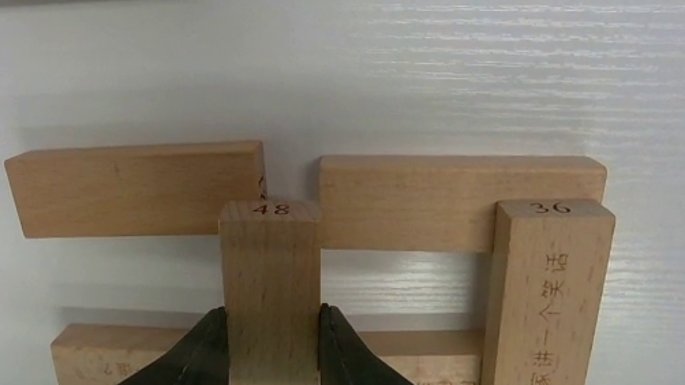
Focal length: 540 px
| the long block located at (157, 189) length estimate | 0.08m |
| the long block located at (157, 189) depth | 0.15m |
